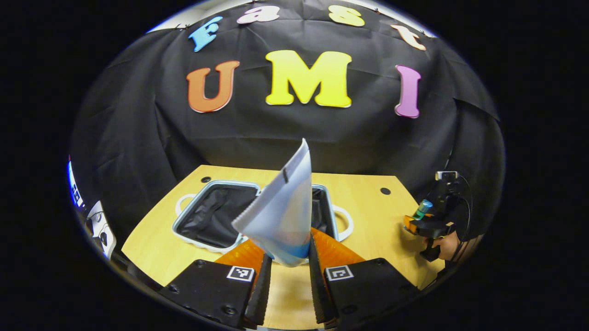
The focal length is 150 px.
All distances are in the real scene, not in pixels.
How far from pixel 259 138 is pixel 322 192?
359 millimetres

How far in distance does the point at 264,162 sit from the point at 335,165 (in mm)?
321

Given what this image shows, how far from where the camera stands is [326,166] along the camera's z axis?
0.636 metres

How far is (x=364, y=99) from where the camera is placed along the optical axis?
47.1 centimetres

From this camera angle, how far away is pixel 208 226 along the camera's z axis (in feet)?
1.042

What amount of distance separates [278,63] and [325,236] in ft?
2.047

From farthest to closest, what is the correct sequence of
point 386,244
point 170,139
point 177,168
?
point 177,168, point 170,139, point 386,244

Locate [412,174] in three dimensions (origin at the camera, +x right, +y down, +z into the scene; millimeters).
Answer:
(632, 40, 592)

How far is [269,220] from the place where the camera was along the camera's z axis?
2.50 inches

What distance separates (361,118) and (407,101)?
0.857 feet

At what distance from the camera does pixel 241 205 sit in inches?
16.20

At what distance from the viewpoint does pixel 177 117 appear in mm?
558

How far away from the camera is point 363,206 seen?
1.496 feet

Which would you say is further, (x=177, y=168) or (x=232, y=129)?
(x=177, y=168)

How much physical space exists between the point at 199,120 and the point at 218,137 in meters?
0.149

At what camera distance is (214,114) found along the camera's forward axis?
1.827 ft

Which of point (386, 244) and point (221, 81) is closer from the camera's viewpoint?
point (386, 244)

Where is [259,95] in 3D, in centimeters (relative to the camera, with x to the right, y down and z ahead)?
(-13.8, -32.6, 50.9)

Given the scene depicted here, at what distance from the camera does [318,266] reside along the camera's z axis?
0.074 metres

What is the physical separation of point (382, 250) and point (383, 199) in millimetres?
250

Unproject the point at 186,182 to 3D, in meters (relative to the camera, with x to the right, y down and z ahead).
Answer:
(-0.510, 0.083, 0.550)

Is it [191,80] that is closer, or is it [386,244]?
[386,244]

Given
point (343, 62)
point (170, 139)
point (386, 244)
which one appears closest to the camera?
point (386, 244)
